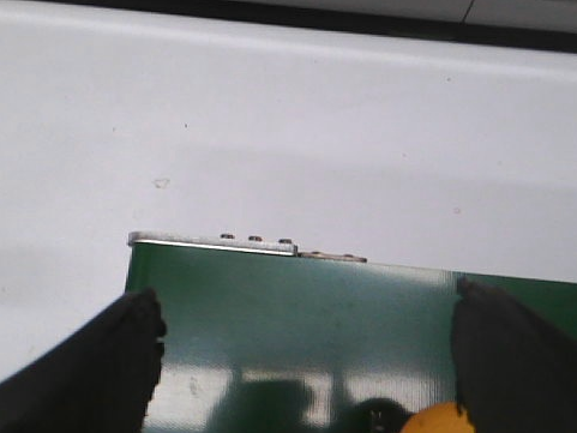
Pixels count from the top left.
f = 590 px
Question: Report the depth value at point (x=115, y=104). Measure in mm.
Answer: About 368 millimeters

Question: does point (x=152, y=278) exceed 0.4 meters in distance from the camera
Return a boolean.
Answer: False

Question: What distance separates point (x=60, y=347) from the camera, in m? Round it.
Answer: About 0.09 meters

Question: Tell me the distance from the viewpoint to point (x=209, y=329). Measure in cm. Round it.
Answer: About 26 centimeters

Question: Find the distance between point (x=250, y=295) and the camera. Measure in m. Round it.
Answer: About 0.27 meters

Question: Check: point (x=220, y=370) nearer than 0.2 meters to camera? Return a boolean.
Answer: False

